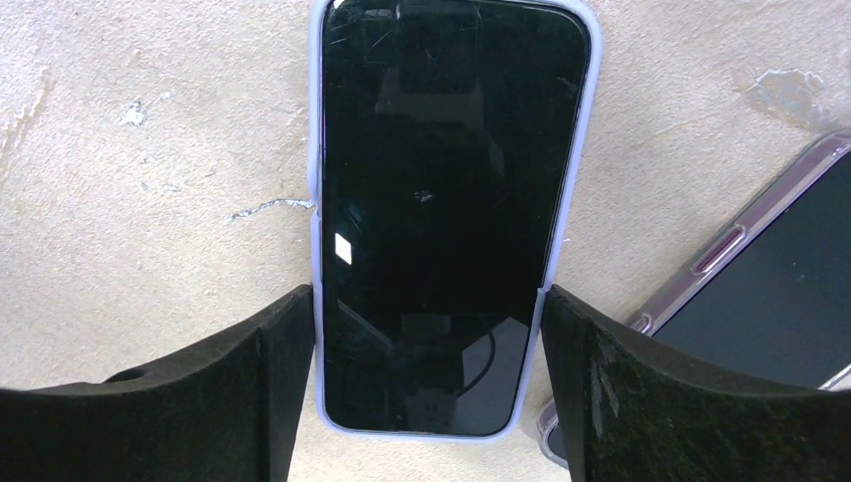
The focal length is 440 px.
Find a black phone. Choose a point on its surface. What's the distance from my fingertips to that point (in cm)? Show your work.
Where the fingertips would meet: at (428, 292), depth ~ 15.0 cm
Black phone: at (453, 80), depth ~ 11.7 cm
Forward = object depth - fingertip depth = 11.7 - 15.0 = -3.3 cm
Right of the fingertips ~ 0.7 cm
Down from the fingertips ~ -6.0 cm
Straight-line distance = sqrt(forward**2 + right**2 + down**2) = sqrt((-3.3)**2 + 0.7**2 + (-6.0)**2) = 6.9 cm
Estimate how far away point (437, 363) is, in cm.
15.4
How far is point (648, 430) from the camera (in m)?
0.07
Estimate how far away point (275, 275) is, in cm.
14.9
